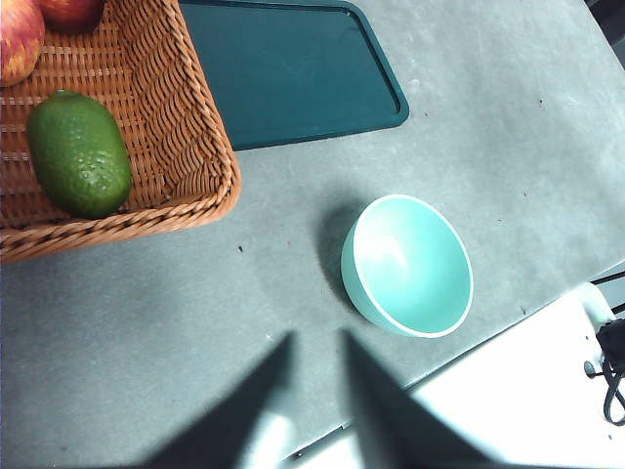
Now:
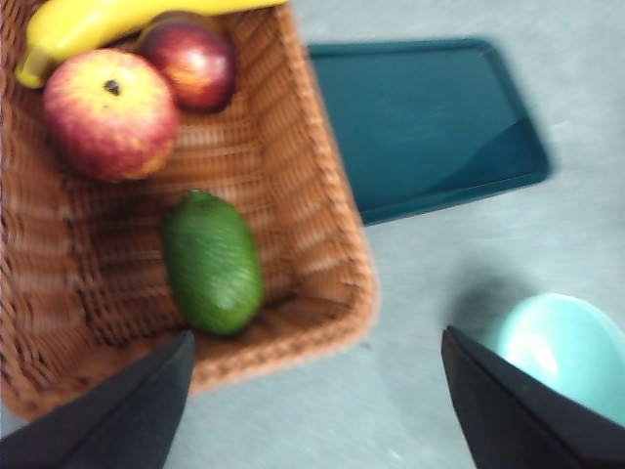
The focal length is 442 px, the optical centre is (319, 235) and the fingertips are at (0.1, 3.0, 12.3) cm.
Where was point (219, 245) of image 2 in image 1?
[84, 126]
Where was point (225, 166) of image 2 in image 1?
[99, 85]
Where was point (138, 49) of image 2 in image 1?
out of view
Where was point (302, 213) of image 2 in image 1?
[172, 122]
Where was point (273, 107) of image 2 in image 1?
[144, 30]
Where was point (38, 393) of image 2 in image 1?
out of view
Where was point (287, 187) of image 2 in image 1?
[158, 100]
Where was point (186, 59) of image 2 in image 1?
out of view
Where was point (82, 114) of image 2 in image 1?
out of view
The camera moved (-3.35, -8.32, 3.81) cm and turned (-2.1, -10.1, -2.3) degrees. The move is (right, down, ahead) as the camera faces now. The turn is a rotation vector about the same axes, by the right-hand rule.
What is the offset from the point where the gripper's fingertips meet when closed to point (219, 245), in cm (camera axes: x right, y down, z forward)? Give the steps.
Match in image 1: (84, 126)
Lens distortion: small
With the camera's turn undone = (84, 126) rotated by (2.1, 10.1, 2.3) degrees = (179, 110)
Disparity in y = 110 - 245 = -135 px
Pixels from centre = 110 - 235 = -125 px
Depth = (focal length * move down - pixels from centre * move ahead) / disparity = (442 * (-8.32) - (-125) * 3.81) / (-135) = (-3677.44 - (-476.25)) / (-135) = -3201.19 / (-135) = 23.7 cm
Right of the camera = (x - centre x) * depth / focal length = (219 - 319) * 23.7 / 442 = -5.4 cm
Down from the camera = (y - centre y) * depth / focal length = (245 - 235) * 23.7 / 442 = 0.5 cm
From the fingertips = (right, down, depth) - fingertips = (-5.4, 0.5, 23.7) - (0.1, 3.0, 12.3) = (-5.5, -2.5, 11.4) cm
If I closed now, would that point be between the fingertips? no
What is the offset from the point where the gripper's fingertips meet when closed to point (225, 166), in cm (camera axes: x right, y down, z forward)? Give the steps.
Match in image 1: (99, 85)
Lens distortion: small
With the camera's turn undone = (99, 85) rotated by (2.1, 10.1, 2.3) degrees = (193, 71)
Disparity in y = 71 - 166 = -95 px
Pixels from centre = 71 - 235 = -164 px
Depth = (focal length * move down - pixels from centre * move ahead) / disparity = (442 * (-8.32) - (-164) * 3.81) / (-95) = (-3677.44 - (-624.84)) / (-95) = -3052.6 / (-95) = 32.1 cm
Right of the camera = (x - centre x) * depth / focal length = (225 - 319) * 32.1 / 442 = -6.8 cm
Down from the camera = (y - centre y) * depth / focal length = (166 - 235) * 32.1 / 442 = -5.0 cm
From the fingertips = (right, down, depth) - fingertips = (-6.8, -5.0, 32.1) - (0.1, 3.0, 12.3) = (-6.9, -8.0, 19.8) cm
If I closed now, would that point be between the fingertips? no
